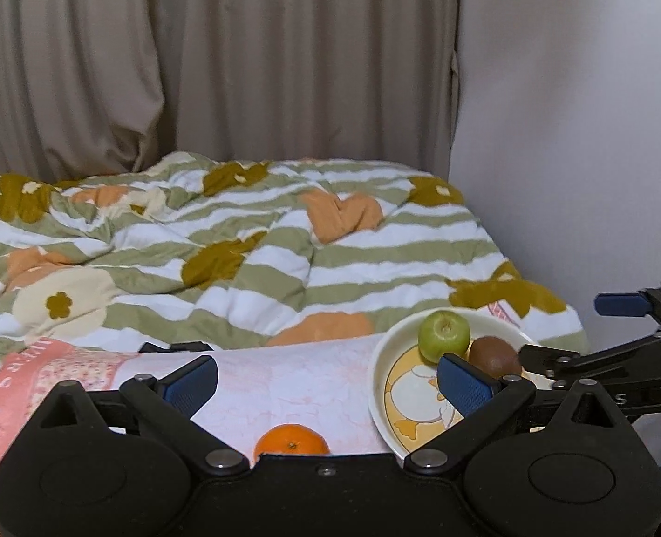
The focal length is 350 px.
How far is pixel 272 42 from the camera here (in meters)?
1.056

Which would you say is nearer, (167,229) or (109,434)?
(109,434)

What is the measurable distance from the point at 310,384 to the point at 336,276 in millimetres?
445

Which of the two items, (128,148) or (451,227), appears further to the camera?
(128,148)

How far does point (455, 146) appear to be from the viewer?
4.044 ft

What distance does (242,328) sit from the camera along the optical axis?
58.1cm

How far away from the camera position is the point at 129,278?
667 millimetres

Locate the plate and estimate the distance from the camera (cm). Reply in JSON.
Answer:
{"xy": [378, 374], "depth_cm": 30.1}

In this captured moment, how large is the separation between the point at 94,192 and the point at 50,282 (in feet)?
1.318

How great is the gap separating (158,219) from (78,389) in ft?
3.091

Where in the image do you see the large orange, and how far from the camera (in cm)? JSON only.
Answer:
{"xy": [291, 439], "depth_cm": 23.0}

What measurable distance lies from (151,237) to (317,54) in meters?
0.863

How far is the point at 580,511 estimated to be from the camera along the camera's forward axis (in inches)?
1.41

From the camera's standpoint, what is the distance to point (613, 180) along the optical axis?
562 millimetres

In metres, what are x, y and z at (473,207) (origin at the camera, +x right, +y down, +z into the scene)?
(0.520, -0.227, 1.184)

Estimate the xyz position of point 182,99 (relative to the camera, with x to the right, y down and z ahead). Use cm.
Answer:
(-54.1, -63.0, 109.4)

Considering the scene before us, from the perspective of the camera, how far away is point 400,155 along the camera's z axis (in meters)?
1.425

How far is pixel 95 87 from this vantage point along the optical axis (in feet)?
2.953

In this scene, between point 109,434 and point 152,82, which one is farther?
point 152,82
